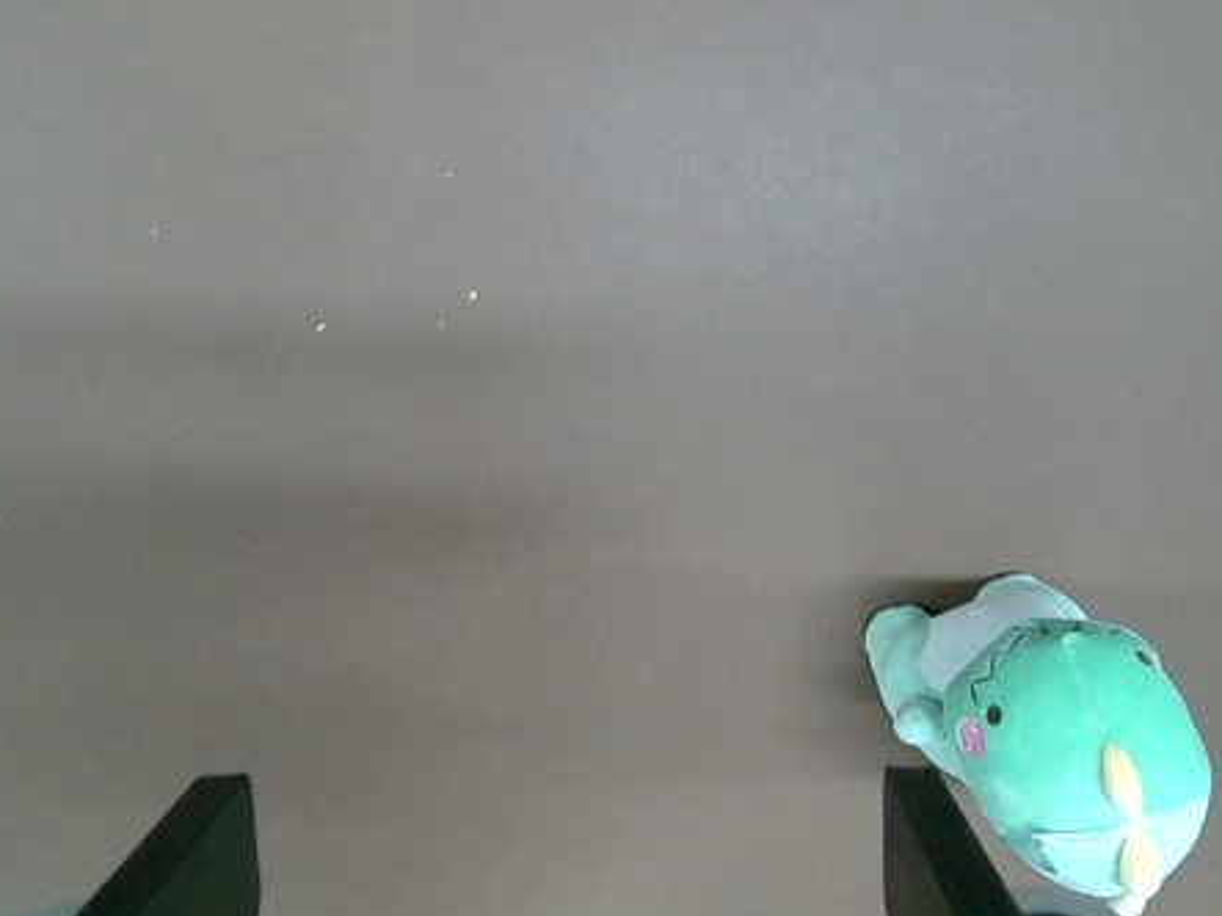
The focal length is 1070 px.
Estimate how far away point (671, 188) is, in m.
0.555
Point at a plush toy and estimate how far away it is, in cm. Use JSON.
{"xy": [1049, 707], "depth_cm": 42.7}
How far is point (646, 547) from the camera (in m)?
0.584
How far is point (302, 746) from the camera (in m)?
0.596
